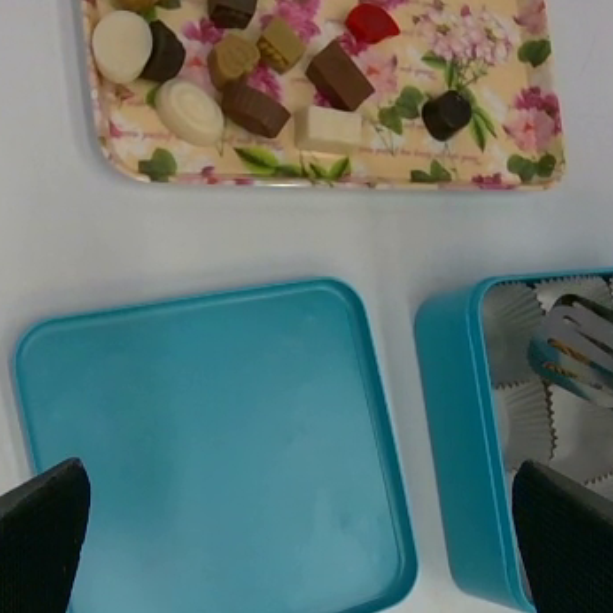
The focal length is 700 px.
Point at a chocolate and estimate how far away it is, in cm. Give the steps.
Position in the image: (252, 108)
Opposite edges: (223, 93), (283, 128)
Span in the image = √((283 − 223)² + (128 − 93)²) = 69 px
Physical span ≈ 3.5 cm
Distance = focal length × physical span / span in the image = 700 × 3.5 / 69 = 35.5 cm
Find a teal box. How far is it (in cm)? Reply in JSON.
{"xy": [456, 443], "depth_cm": 38.8}
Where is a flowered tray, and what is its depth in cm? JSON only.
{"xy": [489, 169], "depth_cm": 44.3}
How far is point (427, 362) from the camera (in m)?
0.41
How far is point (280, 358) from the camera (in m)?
0.38
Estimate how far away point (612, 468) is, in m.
0.43
